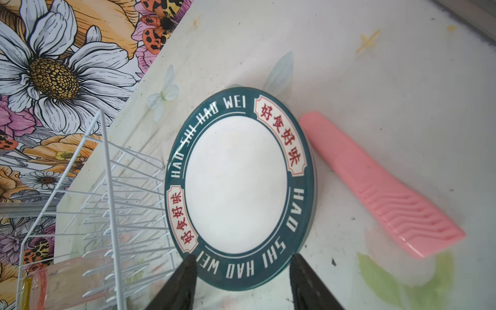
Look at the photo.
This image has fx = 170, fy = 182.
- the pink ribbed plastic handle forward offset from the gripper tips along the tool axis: 1.0 inches.
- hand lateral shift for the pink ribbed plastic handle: Right: 4.9 inches.
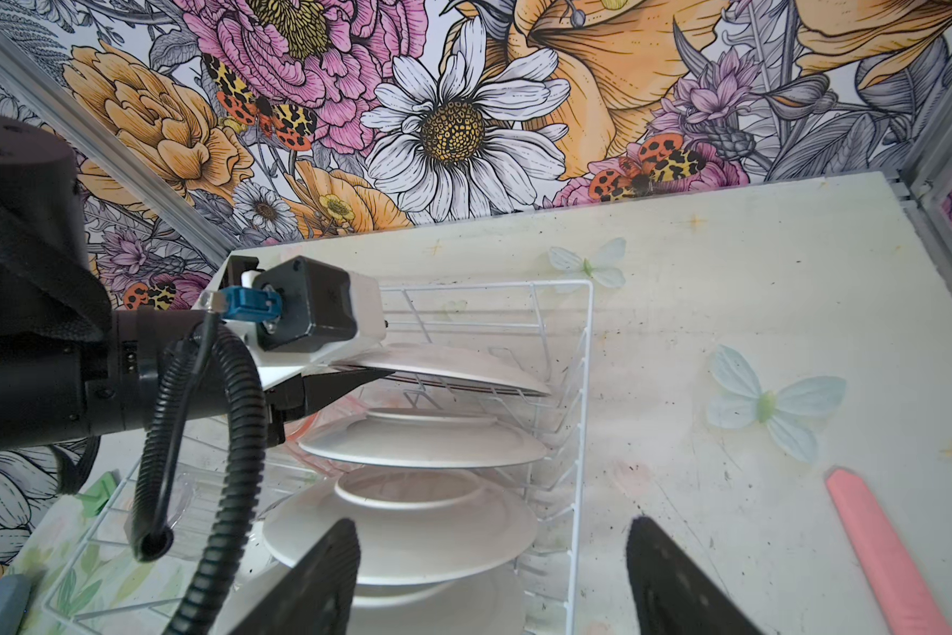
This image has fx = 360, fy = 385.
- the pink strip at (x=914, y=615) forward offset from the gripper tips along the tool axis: 2.6 inches.
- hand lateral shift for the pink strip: Right: 10.8 inches.
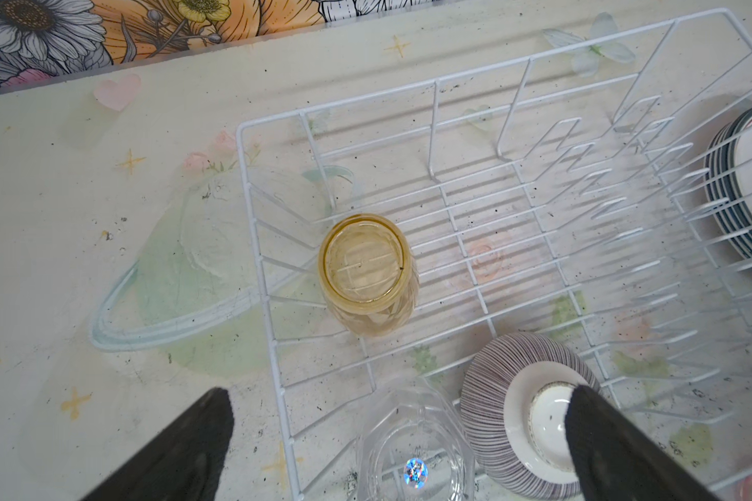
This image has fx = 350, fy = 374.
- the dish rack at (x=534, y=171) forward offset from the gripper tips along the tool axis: 11.7 inches.
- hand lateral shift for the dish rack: Right: 6.0 inches.
